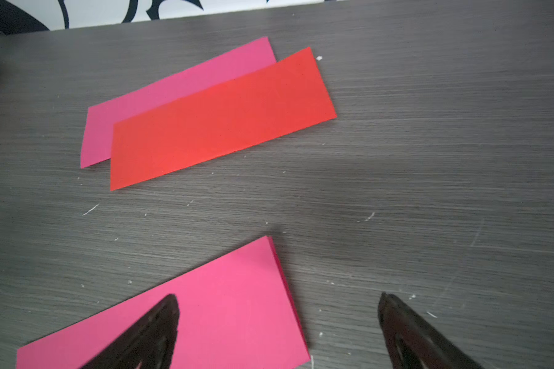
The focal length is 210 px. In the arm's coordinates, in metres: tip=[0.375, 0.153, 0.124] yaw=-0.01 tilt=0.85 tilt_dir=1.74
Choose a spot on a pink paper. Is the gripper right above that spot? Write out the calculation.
Pink paper: at (238, 323)
Going straight down, the gripper lands at: (308, 288)
Offset right in the image ≈ -0.067 m
Offset up in the image ≈ -0.030 m
Image right, in the arm's axes = (cos(yaw), sin(yaw)) = (cos(-0.01), sin(-0.01)) = (1.000, -0.010)
Image up, in the arm's axes = (-sin(yaw), cos(yaw)) = (0.010, 1.000)
Move = offset right · image right + offset up · image up = -0.067 · (1.000, -0.010) + (-0.030) · (0.010, 1.000) = (-0.067, -0.029) m
New position = tip + move = (0.375, 0.153) + (-0.067, -0.029) = (0.308, 0.124) m
Distance to move = √((-0.067)² + (-0.029)²) = 0.073 m
Lined up (within 0.02 m)? 0.073 ≥ 0.02, so no
